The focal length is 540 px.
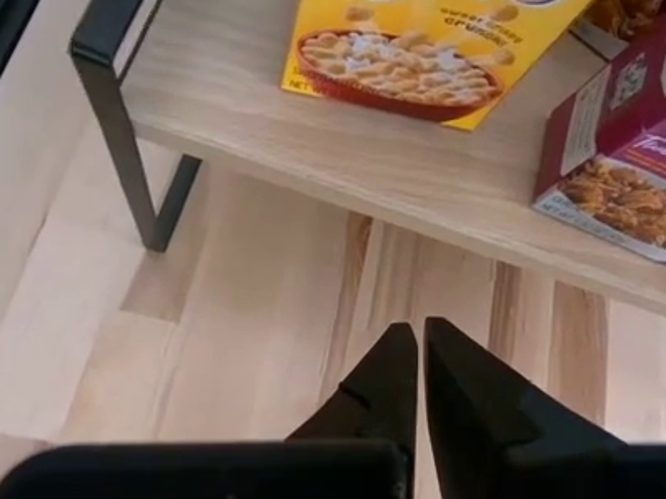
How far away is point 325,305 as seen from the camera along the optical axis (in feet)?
1.057

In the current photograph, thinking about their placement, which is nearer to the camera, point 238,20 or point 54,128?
point 238,20

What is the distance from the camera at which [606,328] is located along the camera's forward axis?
35.8 centimetres

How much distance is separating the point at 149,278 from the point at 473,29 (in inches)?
8.87

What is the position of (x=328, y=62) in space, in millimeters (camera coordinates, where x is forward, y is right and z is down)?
(168, -1, -58)

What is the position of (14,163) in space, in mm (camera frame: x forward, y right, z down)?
(309, -175, -47)

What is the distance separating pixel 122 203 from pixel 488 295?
23.0 cm

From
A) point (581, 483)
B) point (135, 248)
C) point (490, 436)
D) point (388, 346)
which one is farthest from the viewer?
point (135, 248)

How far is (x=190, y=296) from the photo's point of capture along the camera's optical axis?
30.7 cm

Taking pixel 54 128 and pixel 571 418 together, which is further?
pixel 54 128

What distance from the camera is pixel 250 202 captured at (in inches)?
13.06

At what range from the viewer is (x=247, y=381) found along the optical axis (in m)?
0.300

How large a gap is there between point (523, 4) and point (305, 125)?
0.079m

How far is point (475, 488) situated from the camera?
7.0 cm

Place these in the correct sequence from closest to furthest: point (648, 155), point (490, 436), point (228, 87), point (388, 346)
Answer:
point (490, 436) → point (388, 346) → point (648, 155) → point (228, 87)

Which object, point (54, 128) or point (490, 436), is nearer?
point (490, 436)

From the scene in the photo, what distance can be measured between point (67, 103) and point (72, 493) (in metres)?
0.335

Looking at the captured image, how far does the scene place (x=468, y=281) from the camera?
34.6 cm

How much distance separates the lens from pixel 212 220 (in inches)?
12.74

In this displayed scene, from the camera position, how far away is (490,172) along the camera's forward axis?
19.5 cm

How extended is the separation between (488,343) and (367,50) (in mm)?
231

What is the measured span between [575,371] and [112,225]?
0.299 m

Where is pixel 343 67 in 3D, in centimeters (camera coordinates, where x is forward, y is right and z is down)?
(17.0, 0.4, -5.7)
